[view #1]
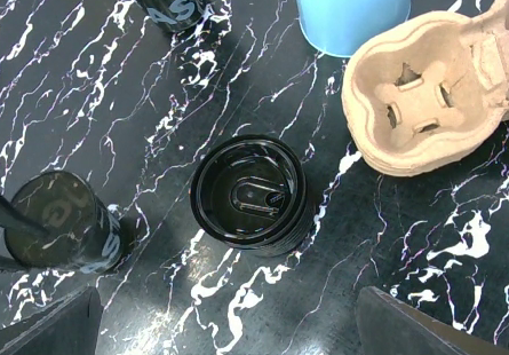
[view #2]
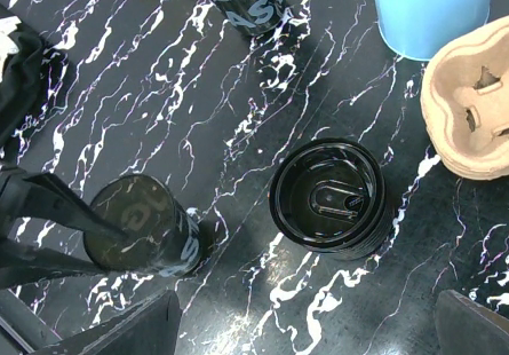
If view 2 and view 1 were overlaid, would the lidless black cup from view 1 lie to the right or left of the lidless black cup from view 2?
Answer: left
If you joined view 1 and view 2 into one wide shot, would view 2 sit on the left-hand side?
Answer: yes
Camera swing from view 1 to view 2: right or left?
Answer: left
